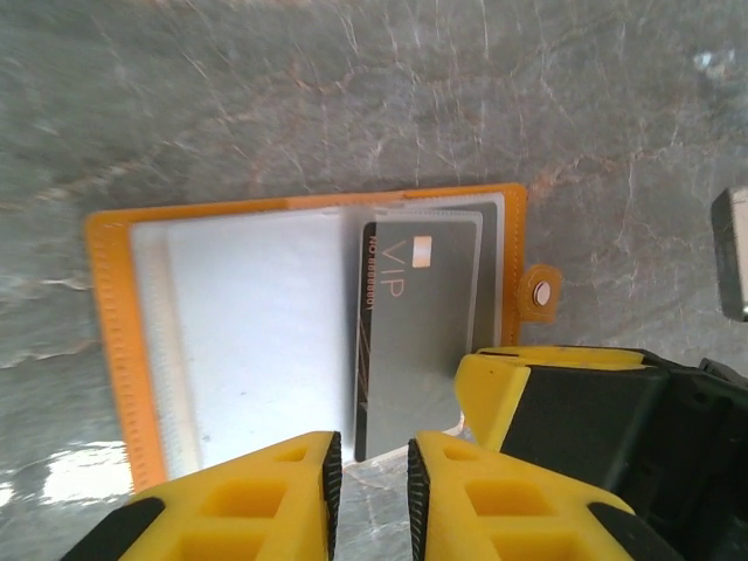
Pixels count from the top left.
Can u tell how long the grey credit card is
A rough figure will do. 89 mm
